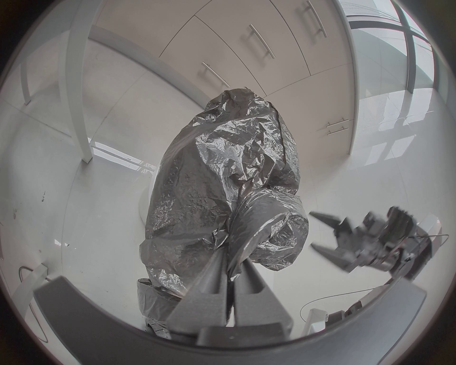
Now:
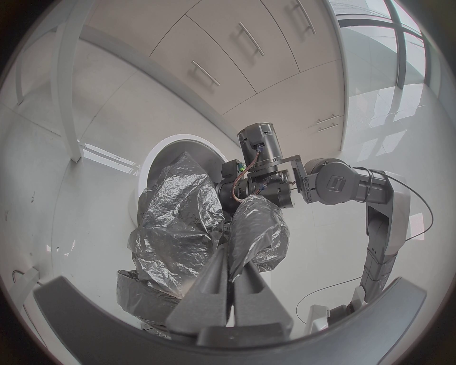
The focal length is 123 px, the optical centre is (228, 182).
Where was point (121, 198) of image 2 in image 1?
[131, 197]
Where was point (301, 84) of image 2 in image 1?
[311, 87]
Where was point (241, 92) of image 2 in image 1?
hidden
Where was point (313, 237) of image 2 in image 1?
[317, 241]
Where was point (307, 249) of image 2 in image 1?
[311, 252]
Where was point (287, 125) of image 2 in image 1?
[297, 128]
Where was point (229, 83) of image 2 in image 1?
[239, 84]
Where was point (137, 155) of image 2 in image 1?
[147, 155]
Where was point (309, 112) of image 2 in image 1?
[318, 115]
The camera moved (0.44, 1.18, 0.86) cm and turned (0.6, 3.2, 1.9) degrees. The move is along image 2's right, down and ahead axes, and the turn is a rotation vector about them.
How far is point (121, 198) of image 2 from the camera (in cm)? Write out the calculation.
Match in image 1: (131, 197)
Lens distortion: too large to triangulate
Estimated depth: about 28.1 cm
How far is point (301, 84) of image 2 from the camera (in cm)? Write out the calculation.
Match in image 1: (311, 87)
Lens distortion: too large to triangulate
Estimated depth: about 42.1 cm
